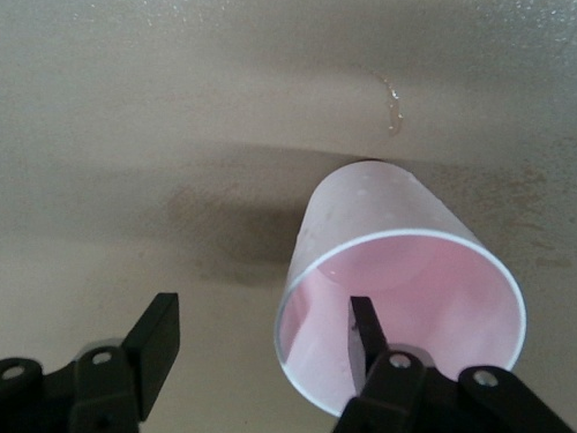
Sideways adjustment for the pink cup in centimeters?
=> right by 7.2 centimetres
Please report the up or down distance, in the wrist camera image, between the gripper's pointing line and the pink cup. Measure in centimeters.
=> up by 0.7 centimetres
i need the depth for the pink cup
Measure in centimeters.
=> 17.3 centimetres
